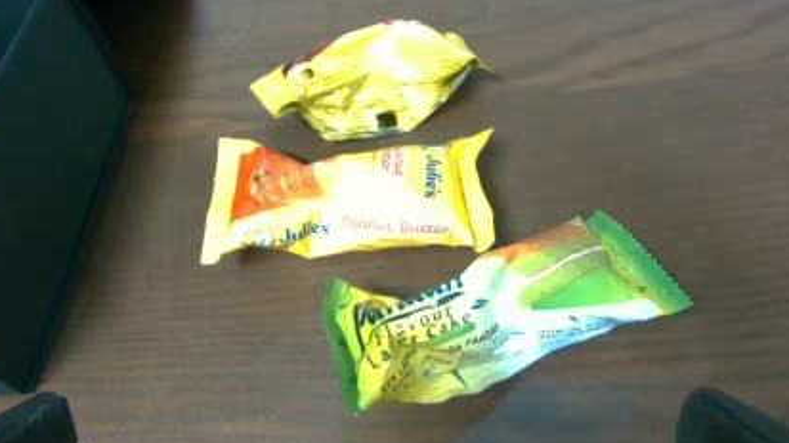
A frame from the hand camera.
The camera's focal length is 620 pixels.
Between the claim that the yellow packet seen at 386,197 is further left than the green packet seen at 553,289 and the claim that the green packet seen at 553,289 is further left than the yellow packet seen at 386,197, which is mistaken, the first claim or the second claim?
the second claim
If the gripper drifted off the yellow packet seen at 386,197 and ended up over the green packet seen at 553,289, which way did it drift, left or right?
right
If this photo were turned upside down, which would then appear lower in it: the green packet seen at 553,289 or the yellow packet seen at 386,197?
the yellow packet
